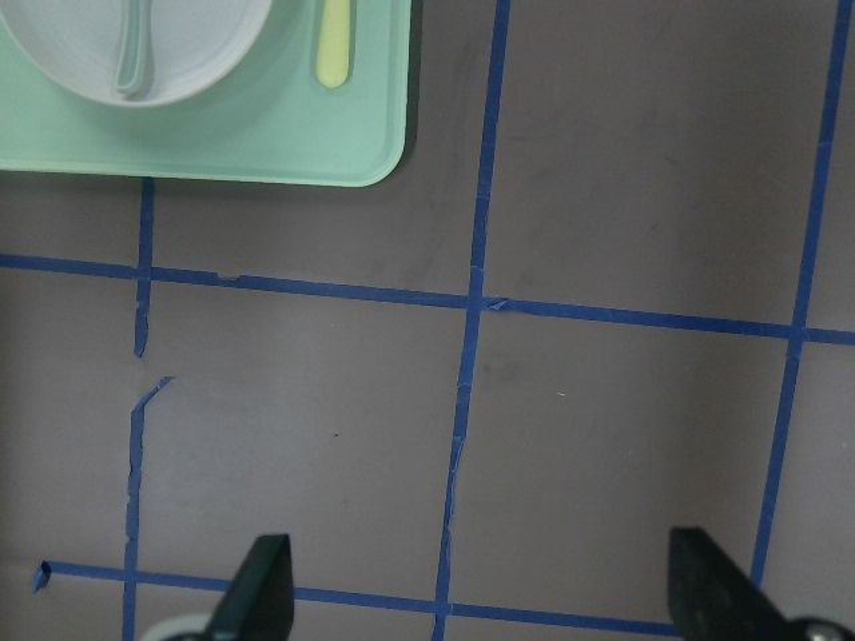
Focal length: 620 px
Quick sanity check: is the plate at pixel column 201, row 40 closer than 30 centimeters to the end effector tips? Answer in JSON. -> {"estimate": false}
